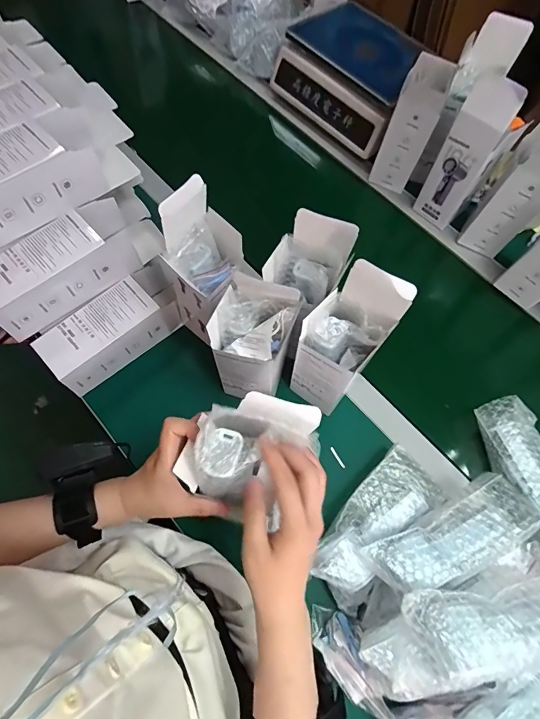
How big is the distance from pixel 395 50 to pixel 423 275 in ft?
1.40

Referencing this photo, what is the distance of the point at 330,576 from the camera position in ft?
1.44

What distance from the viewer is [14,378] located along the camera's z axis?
1543 millimetres

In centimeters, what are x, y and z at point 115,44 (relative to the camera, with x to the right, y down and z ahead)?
(-50.2, -102.6, 126.5)

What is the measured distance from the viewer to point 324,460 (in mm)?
555

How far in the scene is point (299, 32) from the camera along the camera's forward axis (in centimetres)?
72.8

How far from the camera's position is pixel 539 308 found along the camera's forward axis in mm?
655

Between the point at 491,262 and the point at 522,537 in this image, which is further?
the point at 491,262

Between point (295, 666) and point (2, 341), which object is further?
point (2, 341)

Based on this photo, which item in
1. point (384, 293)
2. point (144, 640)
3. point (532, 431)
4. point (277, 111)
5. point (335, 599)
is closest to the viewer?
point (144, 640)

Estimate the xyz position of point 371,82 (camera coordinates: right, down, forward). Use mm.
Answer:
(192, -526, 737)

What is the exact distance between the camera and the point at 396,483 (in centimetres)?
49.9

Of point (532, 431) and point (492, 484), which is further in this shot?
point (532, 431)

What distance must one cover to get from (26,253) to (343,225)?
389mm

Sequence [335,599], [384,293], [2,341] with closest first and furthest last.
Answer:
[384,293] → [335,599] → [2,341]

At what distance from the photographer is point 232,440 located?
33.1 cm

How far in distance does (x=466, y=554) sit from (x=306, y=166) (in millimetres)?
849

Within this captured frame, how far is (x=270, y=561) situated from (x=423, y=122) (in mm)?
672

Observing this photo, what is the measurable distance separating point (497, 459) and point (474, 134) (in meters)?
0.47

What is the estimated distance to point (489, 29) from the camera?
0.58m

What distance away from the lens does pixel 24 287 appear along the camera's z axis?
1.524 feet

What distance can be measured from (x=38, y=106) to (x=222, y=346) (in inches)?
15.19

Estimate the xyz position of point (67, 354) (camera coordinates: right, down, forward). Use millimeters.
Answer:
(-267, -6, 512)
